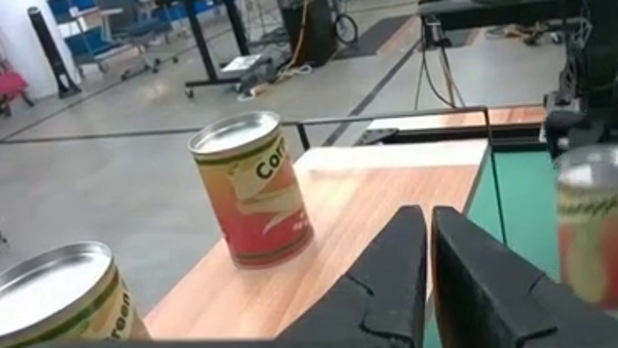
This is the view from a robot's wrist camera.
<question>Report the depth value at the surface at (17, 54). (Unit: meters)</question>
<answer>5.47 m</answer>
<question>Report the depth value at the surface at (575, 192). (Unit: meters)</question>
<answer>0.35 m</answer>
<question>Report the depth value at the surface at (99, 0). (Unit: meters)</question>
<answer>5.47 m</answer>
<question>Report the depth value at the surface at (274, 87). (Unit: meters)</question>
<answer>4.32 m</answer>
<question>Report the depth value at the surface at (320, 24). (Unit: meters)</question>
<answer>4.67 m</answer>
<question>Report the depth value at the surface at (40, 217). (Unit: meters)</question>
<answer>3.23 m</answer>
